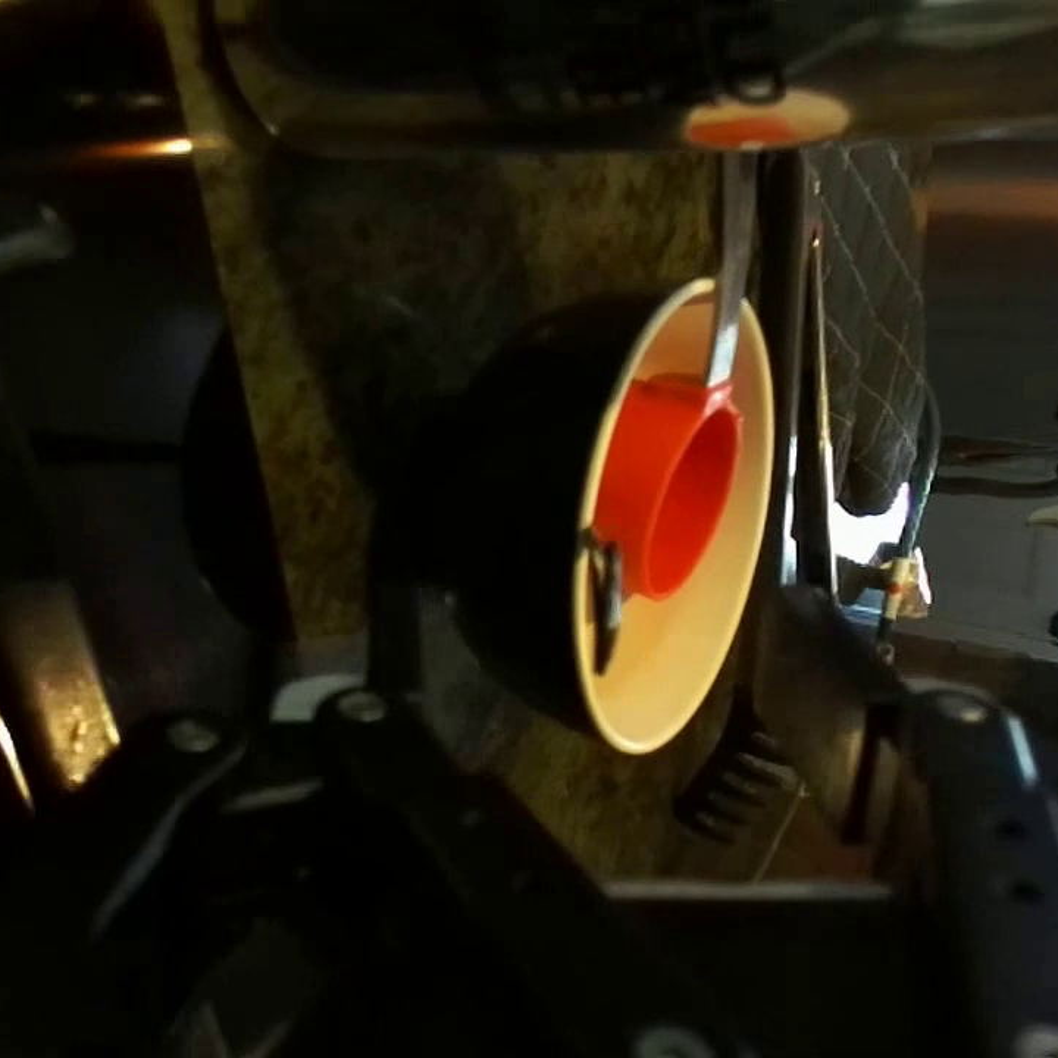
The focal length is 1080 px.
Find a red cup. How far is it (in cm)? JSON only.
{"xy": [663, 494], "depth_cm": 24.8}
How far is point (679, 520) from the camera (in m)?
0.28
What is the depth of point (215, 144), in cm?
20.3
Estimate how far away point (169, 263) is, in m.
0.20
